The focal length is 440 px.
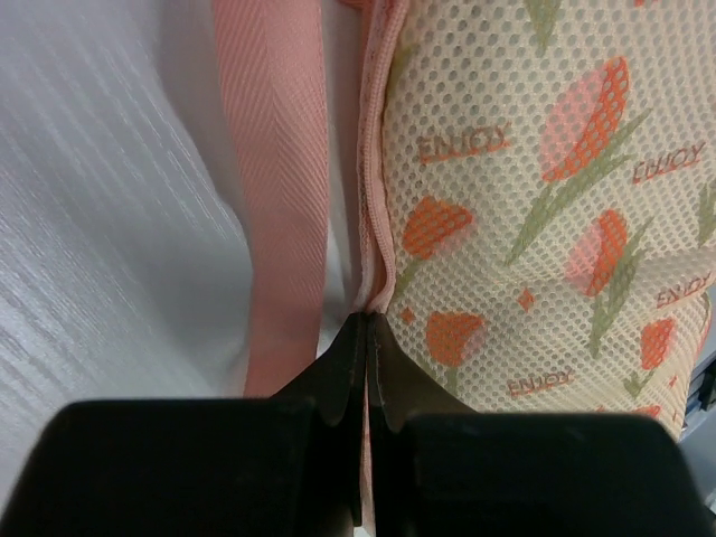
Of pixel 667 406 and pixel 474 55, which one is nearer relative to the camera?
pixel 474 55

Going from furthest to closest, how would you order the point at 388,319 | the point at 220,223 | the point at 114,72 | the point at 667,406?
the point at 667,406 > the point at 388,319 > the point at 220,223 > the point at 114,72

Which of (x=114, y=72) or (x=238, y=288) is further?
(x=238, y=288)

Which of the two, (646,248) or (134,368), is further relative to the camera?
(646,248)

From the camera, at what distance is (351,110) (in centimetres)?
11.3

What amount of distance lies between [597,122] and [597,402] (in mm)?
101

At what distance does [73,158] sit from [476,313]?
11.3cm

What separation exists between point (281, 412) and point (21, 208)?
0.086 metres

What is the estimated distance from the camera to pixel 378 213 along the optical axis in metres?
0.121

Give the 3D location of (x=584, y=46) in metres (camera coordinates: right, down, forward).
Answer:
(0.055, -0.055, 0.107)

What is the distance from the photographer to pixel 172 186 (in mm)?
100

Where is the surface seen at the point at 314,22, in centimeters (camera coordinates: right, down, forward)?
(-1.1, -5.5, 9.6)

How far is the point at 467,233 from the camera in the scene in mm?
124

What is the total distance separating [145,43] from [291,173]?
0.040 metres

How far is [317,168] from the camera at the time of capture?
0.365 ft

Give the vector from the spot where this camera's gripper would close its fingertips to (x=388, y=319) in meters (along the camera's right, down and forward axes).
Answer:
(0.007, -0.003, -0.011)

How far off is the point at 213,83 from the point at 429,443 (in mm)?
91

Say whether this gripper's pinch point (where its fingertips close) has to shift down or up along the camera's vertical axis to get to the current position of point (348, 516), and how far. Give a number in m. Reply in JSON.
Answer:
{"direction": "down", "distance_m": 0.022}

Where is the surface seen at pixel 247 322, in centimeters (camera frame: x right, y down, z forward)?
(-3.4, 1.6, 12.7)

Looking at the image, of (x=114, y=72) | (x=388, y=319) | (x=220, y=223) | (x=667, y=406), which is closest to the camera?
(x=114, y=72)

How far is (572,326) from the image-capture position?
0.472 feet

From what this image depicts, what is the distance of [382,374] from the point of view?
9.2 centimetres

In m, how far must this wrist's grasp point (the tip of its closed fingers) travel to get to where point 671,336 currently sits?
0.111

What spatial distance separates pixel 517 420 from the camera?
0.108 feet

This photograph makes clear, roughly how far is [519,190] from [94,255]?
0.354 feet

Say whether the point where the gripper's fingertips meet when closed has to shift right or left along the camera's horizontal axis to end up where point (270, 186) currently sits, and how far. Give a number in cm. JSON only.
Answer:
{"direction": "left", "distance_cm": 2.4}

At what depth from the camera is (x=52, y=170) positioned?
8.7cm
